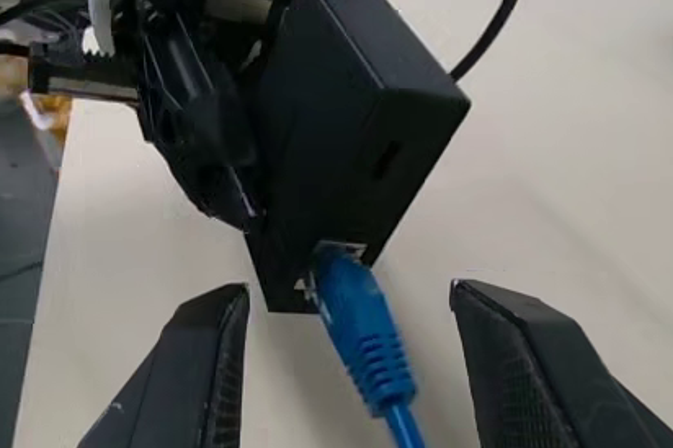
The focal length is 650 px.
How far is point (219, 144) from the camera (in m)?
0.133
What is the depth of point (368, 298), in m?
0.111
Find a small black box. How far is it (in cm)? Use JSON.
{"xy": [356, 110], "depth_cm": 10.4}
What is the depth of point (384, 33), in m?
0.112
